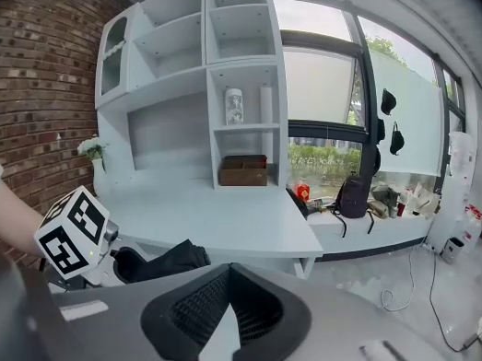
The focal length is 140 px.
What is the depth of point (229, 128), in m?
0.493
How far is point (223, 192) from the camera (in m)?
0.545
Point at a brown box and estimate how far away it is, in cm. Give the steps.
Pixel: (242, 170)
Endpoints: (218, 170), (266, 170)
Size in pixels = 266 − 218 = 48 px
True size ≈ 19.3 cm
Distance from the camera = focal length × true size ÷ size in pixels = 140 × 19.3 ÷ 48 = 56.3 cm
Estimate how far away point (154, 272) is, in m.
0.185
